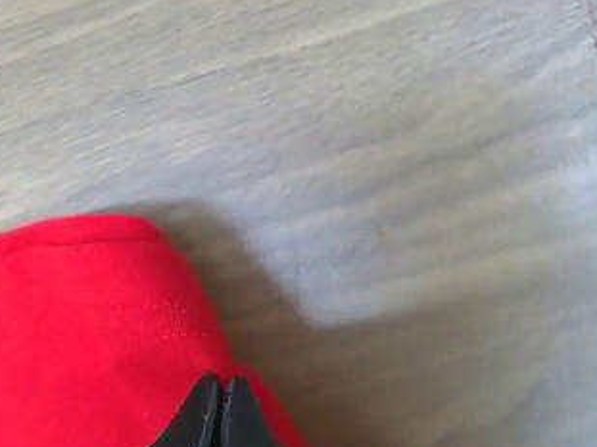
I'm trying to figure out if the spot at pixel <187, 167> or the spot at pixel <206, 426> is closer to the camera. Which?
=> spot at pixel <206, 426>
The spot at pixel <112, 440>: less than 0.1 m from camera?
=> No.
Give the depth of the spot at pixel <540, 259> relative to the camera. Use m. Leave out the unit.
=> 0.161
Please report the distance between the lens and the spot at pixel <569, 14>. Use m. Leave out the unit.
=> 0.158
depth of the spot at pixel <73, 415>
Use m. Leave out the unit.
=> 0.181
